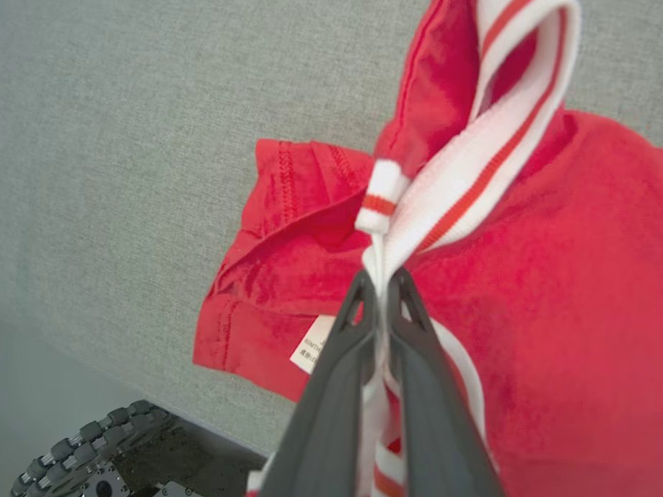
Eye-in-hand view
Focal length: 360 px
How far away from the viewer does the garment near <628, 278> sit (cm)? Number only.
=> 14.6
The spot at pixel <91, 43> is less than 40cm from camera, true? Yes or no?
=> Yes.
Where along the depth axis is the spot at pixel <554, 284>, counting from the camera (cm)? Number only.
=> 15.5
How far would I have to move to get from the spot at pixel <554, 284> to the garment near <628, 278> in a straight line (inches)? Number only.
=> 1.3
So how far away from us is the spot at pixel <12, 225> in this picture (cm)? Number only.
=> 26.6
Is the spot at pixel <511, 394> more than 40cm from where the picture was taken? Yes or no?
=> No.
